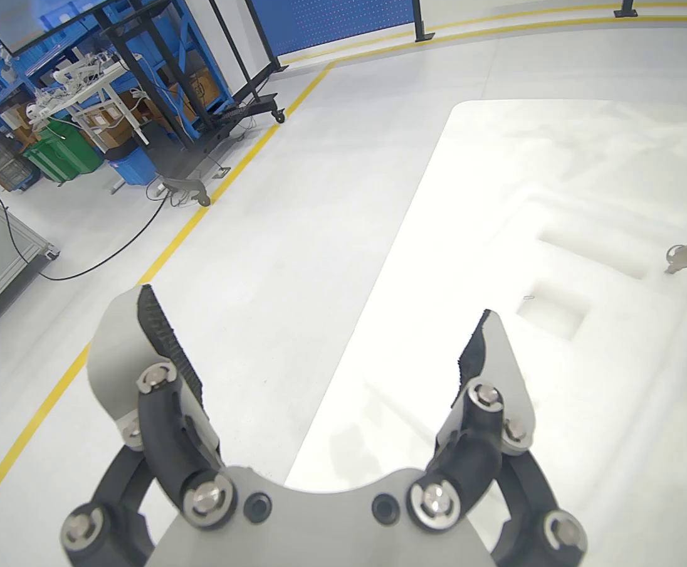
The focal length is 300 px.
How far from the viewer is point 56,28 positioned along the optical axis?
1248 mm

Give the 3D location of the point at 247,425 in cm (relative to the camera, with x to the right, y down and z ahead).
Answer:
(-31.0, 45.9, 92.8)

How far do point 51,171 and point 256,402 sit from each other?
14.547 ft

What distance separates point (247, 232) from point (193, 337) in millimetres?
620

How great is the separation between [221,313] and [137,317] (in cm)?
127.1

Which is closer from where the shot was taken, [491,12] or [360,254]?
[360,254]

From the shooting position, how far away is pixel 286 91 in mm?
2778

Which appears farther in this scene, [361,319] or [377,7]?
[377,7]

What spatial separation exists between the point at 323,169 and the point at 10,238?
2.23 meters

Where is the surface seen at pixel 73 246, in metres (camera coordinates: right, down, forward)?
(-2.091, -0.296, 2.137)

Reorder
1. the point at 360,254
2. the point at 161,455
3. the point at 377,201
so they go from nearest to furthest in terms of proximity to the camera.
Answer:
the point at 161,455, the point at 360,254, the point at 377,201

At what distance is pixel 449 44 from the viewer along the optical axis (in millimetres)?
2364

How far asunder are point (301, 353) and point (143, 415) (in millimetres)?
1001

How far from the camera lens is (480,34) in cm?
231.5

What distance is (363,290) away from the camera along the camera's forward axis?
3.735 feet

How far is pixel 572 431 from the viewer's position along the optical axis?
21.1 cm

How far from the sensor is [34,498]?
0.93 m

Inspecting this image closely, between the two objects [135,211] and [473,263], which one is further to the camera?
[135,211]

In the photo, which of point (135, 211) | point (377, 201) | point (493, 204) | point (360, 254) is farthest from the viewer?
point (135, 211)

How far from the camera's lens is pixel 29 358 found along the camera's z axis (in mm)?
1448

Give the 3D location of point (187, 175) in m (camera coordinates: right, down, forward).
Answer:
(-1.053, -0.727, 1.972)

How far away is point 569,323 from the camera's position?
264 millimetres

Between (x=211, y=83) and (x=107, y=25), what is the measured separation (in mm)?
1214
